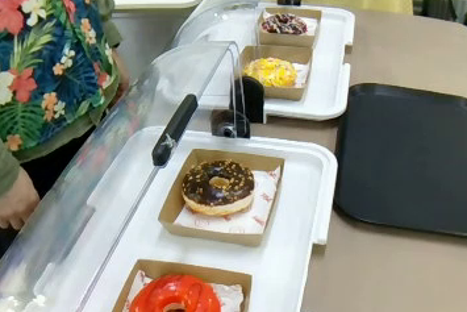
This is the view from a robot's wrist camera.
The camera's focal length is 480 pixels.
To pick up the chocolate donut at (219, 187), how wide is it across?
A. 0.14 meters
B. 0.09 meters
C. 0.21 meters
B.
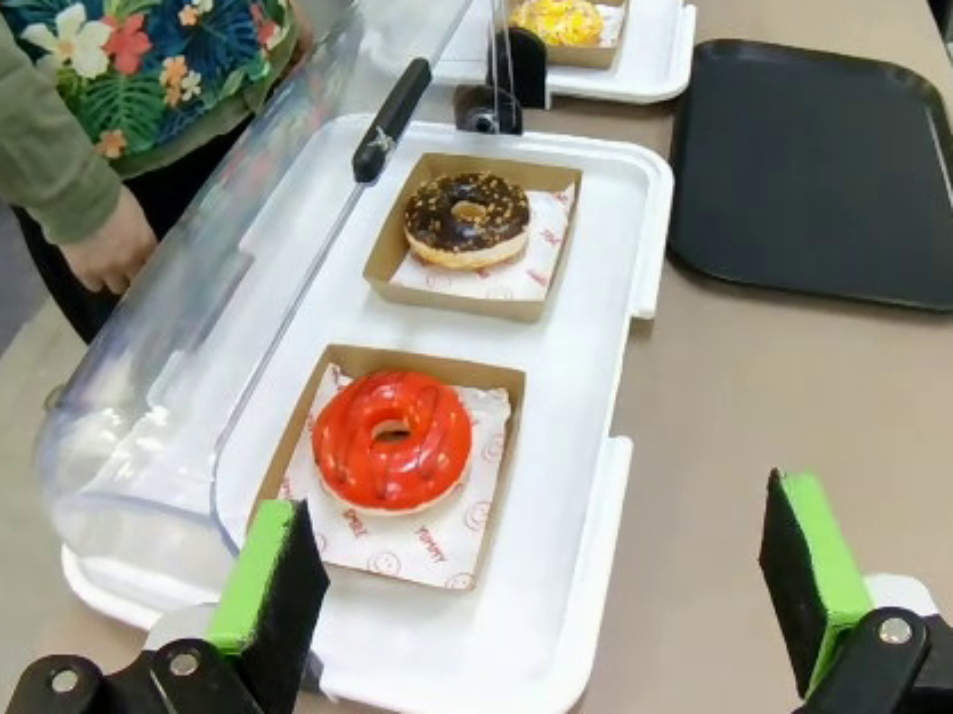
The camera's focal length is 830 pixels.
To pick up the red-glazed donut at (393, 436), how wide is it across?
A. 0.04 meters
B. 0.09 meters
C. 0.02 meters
B.
